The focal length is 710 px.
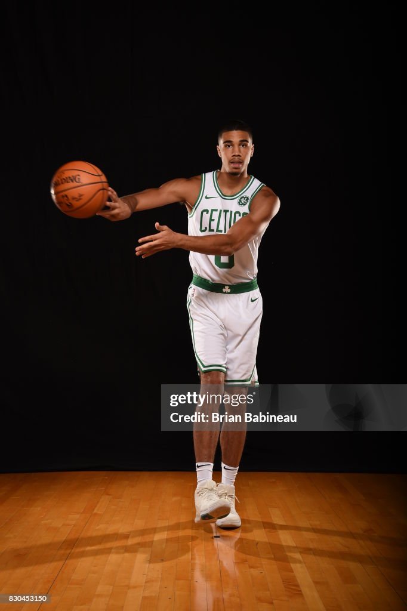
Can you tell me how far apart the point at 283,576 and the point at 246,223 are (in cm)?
152

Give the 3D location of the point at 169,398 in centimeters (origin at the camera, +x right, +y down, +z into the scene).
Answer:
(-22, 60, 461)

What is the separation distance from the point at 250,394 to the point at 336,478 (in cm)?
75

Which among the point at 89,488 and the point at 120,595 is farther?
the point at 89,488

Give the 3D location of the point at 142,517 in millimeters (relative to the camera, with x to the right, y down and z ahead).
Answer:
(-303, 1048, 3525)

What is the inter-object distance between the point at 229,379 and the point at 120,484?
113 cm

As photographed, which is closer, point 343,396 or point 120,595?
point 120,595

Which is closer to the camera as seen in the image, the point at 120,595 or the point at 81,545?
the point at 120,595

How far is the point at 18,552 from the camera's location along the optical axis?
2945 mm

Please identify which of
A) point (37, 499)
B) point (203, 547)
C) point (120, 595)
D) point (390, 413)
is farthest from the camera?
point (390, 413)

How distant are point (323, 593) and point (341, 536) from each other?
2.30 feet

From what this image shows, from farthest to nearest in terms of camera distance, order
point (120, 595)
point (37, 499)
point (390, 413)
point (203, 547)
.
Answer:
point (390, 413), point (37, 499), point (203, 547), point (120, 595)

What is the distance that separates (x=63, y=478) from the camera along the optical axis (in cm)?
434

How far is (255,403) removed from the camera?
15.2 feet

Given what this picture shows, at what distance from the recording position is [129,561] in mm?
2863

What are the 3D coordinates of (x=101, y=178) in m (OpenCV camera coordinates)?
(-0.43, -0.53, 2.98)

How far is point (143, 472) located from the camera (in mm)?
4469

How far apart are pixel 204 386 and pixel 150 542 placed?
76 centimetres

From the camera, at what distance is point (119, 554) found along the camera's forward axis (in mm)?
2951

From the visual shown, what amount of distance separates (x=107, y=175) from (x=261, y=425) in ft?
6.21

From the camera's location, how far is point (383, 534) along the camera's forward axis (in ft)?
10.8

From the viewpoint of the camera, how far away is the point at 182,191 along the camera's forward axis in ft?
11.7

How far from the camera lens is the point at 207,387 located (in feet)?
11.2
